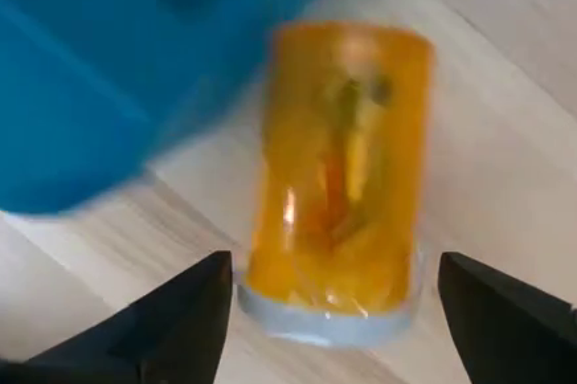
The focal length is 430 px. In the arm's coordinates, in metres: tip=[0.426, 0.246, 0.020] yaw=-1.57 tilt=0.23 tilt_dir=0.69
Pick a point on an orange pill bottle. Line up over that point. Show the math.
Orange pill bottle: pixel (336, 183)
Where the gripper would land: (344, 268)
Gap right in the picture ≈ -0.002 m
Gap up in the picture ≈ 0.024 m
Picture right, in the arm's axes = (cos(yaw), sin(yaw)) = (cos(-1.57), sin(-1.57)) = (0.001, -1.000)
Picture up, in the arm's axes = (-sin(yaw), cos(yaw)) = (1.000, 0.001)
Move = gap right · picture right + gap up · picture up = -0.002 · (0.001, -1.000) + 0.024 · (1.000, 0.001) = (0.024, 0.002) m
Target = tip + move = (0.426, 0.246) + (0.024, 0.002) = (0.450, 0.248) m
Distance to move = √(0.024² + 0.002²) = 0.024 m
Lined up already (within 0.02 m)? 0.024 ≥ 0.02, so no
